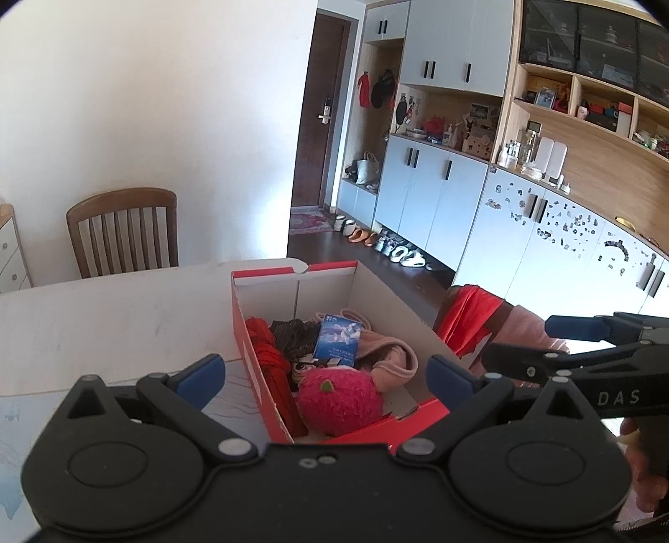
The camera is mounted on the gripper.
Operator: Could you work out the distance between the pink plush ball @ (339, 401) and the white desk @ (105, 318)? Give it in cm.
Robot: Around 42.6 cm.
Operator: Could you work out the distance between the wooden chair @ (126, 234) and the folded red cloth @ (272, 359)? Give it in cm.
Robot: Around 101.1 cm.
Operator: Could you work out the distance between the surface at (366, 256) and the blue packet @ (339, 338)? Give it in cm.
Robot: Around 217.6 cm.
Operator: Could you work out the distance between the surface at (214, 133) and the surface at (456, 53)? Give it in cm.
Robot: Around 177.3 cm.
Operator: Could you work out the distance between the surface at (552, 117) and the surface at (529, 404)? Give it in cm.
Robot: Around 215.8 cm.
